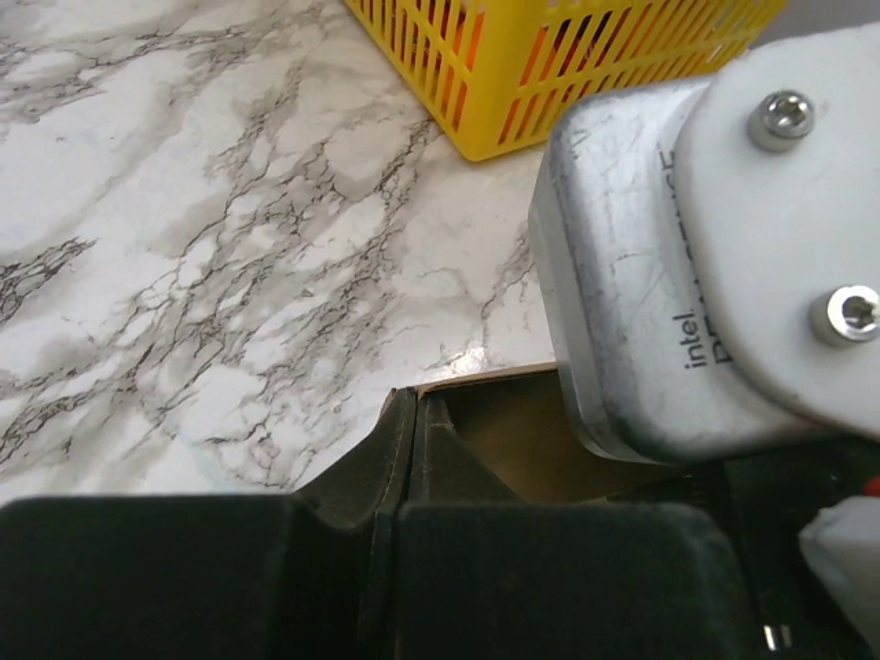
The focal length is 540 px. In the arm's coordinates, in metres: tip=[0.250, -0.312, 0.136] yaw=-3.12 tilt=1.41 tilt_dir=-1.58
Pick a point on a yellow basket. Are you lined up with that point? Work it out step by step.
Yellow basket: pixel (497, 68)
Where the gripper would land if it went straight down: (383, 506)
Error right in the picture ≈ 0.042 m
Error up in the picture ≈ 0.211 m
Picture right, in the arm's axes = (cos(yaw), sin(yaw)) = (cos(-3.12), sin(-3.12)) = (-1.000, -0.022)
Picture up, in the arm's axes = (-sin(yaw), cos(yaw)) = (0.022, -1.000)
Move = error right × picture right + error up × picture up = 0.042 × (-1.000, -0.022) + 0.211 × (0.022, -1.000) = (-0.037, -0.212) m
Goal = tip + move = (0.250, -0.312) + (-0.037, -0.212) = (0.213, -0.524) m
Length of the move = √((-0.037)² + (-0.212)²) = 0.215 m
Lined up (within 0.02 m)? 0.215 ≥ 0.02, so no
